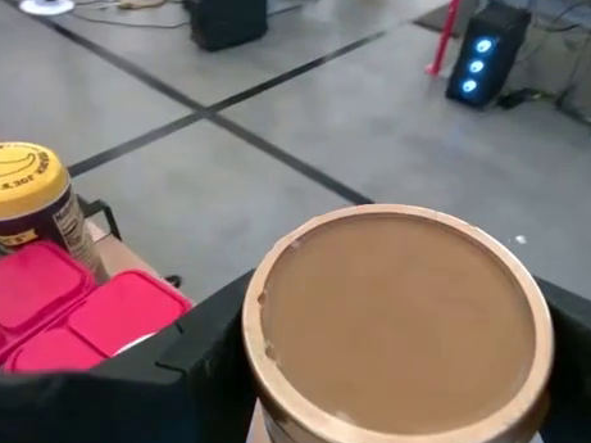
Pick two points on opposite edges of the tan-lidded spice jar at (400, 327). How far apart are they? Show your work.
True span ≈ 5.7 cm
Edges: (242, 327), (553, 327)
Span in pixels = 553 − 242 = 311 px
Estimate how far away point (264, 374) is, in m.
0.070
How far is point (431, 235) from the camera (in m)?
0.096
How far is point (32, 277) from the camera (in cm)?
18.8
